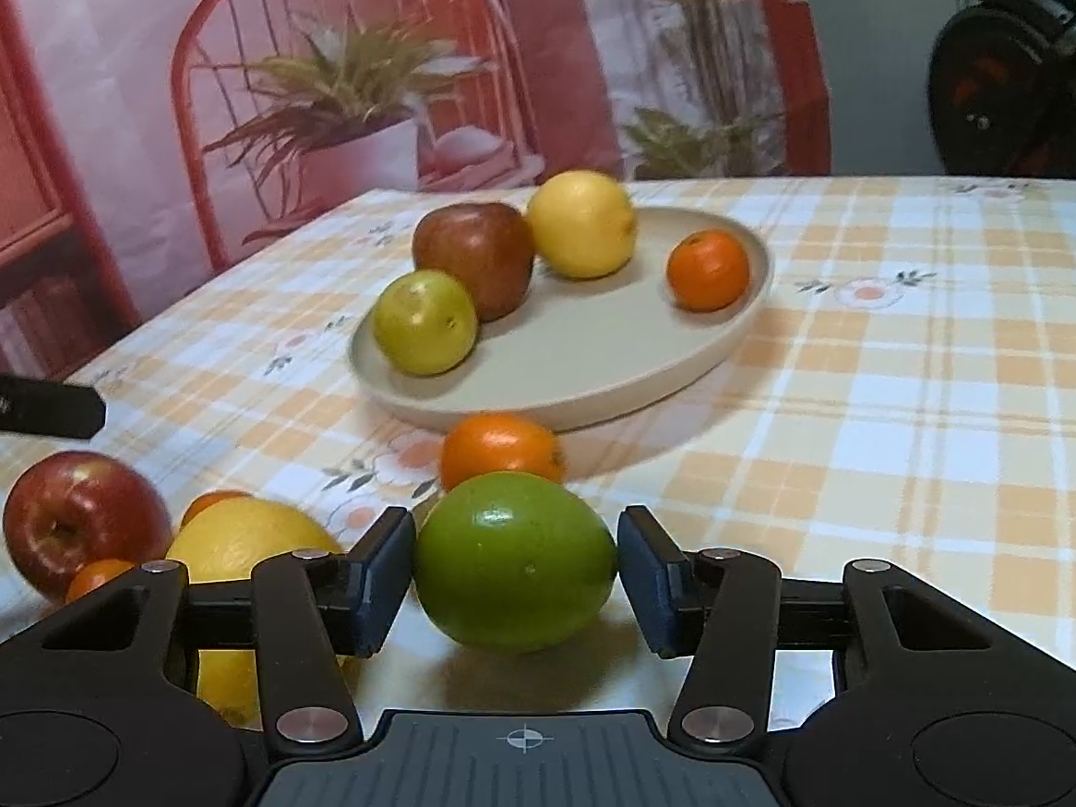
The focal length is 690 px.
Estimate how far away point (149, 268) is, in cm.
72.0
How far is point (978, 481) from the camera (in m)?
0.173
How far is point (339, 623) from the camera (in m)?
0.096
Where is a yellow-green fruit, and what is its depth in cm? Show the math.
Position in the image: (424, 322)
Edges: (401, 276), (449, 371)
Apparent size = sqrt((449 - 401)^2 + (371 - 276)^2) = 106 px
Physical size ≈ 4.8 cm
Distance from the camera = focal length * physical size / apparent size = 690 * 4.8 / 106 = 31.2 cm
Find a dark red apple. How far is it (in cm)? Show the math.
Position in the image: (472, 255)
Edges: (432, 210), (528, 291)
Apparent size = sqrt((528 - 432)^2 + (291 - 210)^2) = 126 px
Physical size ≈ 6.2 cm
Distance from the camera = focal length * physical size / apparent size = 690 * 6.2 / 126 = 34.0 cm
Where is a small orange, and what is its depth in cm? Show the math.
Position in the image: (706, 269)
Edges: (704, 229), (712, 312)
Apparent size = sqrt((712 - 704)^2 + (312 - 229)^2) = 83 px
Physical size ≈ 3.8 cm
Distance from the camera = focal length * physical size / apparent size = 690 * 3.8 / 83 = 31.6 cm
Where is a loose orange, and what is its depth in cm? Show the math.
Position in the image: (499, 446)
Edges: (440, 454), (559, 444)
Apparent size = sqrt((559 - 440)^2 + (454 - 444)^2) = 119 px
Physical size ≈ 3.9 cm
Distance from the camera = focal length * physical size / apparent size = 690 * 3.9 / 119 = 22.6 cm
